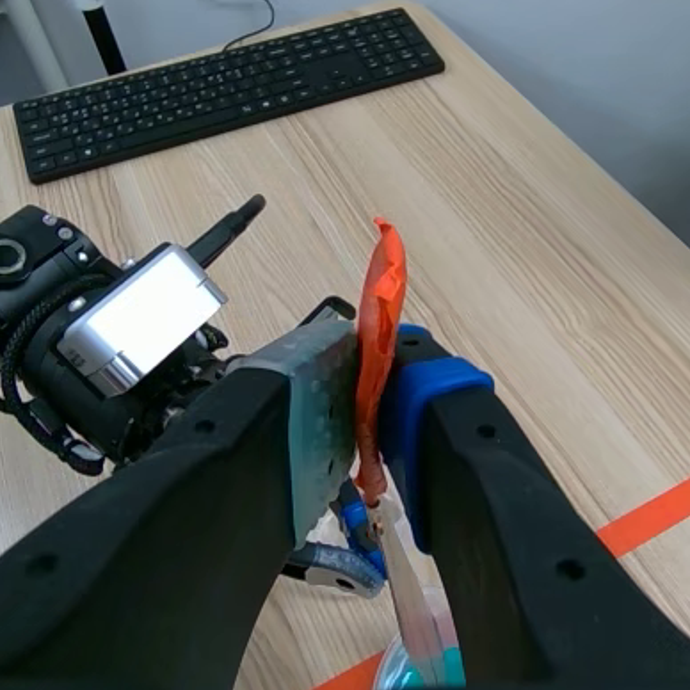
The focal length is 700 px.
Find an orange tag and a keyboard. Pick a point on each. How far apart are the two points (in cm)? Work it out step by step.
Orange tag: at (385, 283), depth: about 11.0 cm
Keyboard: at (136, 114), depth: about 67.1 cm
Difference in the image plane: about 34.9 cm
Depth difference = 67.1 - 11.0 = 56.1 cm
Straight-line distance = sqrt(difference in the image plane^2 + depth difference^2) = sqrt(34.9^2 + 56.1^2) = 66.1 cm
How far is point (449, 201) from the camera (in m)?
0.616
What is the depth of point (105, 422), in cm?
27.6
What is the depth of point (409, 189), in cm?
62.7
